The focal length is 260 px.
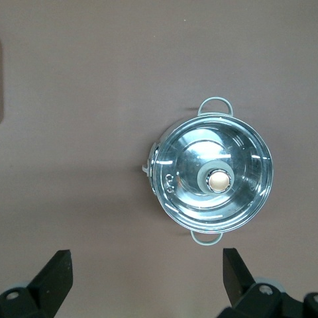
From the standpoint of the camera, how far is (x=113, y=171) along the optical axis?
0.64 meters

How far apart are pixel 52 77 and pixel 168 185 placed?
38.0 cm

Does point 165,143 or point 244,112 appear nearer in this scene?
point 165,143

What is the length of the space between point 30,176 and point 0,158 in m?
0.09

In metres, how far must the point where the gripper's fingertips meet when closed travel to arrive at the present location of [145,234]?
0.51

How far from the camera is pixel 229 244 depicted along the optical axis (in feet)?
2.17

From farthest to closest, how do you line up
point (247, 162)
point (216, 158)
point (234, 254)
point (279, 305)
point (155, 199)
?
point (155, 199) > point (216, 158) > point (247, 162) > point (234, 254) > point (279, 305)

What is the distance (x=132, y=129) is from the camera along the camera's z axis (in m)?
0.63

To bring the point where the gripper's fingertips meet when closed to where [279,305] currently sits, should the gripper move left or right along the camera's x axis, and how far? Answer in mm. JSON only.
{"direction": "right", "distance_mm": 53}

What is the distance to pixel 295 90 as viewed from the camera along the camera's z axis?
61.8 cm

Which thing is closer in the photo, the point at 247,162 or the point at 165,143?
the point at 165,143

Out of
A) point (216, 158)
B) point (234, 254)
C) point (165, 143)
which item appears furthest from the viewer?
point (216, 158)

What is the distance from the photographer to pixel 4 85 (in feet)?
2.03

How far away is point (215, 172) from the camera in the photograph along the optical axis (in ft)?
1.51

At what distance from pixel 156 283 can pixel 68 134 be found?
0.45m

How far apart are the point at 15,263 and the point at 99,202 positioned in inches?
11.02

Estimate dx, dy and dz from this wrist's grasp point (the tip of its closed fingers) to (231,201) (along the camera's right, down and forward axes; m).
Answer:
(0.169, 0.035, 0.405)

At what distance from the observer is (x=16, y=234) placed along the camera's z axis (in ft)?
2.17

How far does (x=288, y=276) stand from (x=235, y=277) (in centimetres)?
68.3

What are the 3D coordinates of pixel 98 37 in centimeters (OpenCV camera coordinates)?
(-14.3, -28.7, 60.6)

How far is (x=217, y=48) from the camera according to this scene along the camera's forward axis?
60.8 centimetres

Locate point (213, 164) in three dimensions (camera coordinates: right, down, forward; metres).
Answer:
(0.101, 0.009, 0.474)

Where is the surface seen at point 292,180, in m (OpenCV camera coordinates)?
(0.340, 0.055, 0.643)

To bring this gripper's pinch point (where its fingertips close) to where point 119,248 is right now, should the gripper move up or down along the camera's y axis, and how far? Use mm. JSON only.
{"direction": "down", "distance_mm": 170}

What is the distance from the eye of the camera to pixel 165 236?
660 mm

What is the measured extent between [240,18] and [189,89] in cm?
20.5
